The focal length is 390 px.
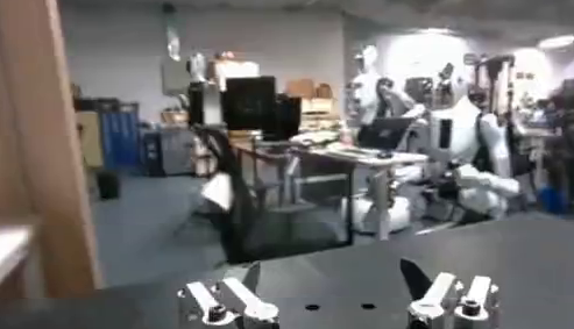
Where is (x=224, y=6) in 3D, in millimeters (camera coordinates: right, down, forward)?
(-1060, -2705, 6737)

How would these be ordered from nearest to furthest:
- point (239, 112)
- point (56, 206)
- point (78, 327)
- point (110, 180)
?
point (78, 327), point (56, 206), point (239, 112), point (110, 180)

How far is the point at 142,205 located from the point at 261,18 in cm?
392.0

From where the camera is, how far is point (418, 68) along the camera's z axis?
6.431m

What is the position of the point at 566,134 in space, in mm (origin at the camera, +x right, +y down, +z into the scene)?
(2390, -261, 3112)

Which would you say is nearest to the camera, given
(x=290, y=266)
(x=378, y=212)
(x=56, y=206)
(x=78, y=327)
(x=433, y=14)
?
(x=78, y=327)

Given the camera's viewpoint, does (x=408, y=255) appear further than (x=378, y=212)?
No

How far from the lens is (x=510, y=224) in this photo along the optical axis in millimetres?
761

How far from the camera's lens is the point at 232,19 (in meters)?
6.751

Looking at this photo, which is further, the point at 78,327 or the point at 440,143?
the point at 440,143

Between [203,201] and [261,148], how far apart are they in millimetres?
1771

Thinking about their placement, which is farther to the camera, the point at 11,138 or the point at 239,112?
the point at 239,112

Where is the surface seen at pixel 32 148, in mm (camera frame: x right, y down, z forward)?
(-746, -47, 1179)

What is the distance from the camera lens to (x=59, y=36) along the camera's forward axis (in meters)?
0.892

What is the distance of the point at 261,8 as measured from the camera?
264.39 inches

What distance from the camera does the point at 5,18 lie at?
1129 millimetres

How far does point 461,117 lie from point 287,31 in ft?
17.044

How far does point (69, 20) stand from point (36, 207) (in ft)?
21.775

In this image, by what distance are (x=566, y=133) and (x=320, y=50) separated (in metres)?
4.380

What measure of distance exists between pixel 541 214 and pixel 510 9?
6260 mm

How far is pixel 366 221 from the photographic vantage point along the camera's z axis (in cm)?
300.5

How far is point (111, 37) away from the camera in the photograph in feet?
22.092

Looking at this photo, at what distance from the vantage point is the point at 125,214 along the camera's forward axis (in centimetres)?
422.5
